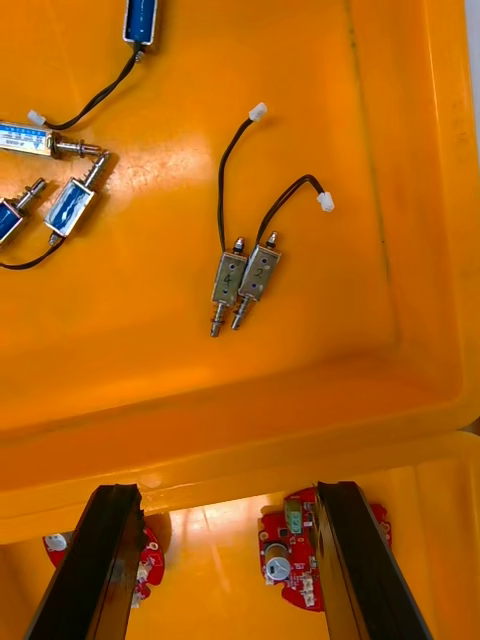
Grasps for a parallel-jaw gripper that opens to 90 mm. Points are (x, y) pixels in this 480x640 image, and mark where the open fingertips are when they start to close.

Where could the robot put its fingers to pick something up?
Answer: [[221, 138], [292, 101]]

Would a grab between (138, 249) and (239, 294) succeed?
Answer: No

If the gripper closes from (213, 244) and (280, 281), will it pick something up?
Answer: Yes

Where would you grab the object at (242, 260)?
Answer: [[196, 273], [275, 306]]

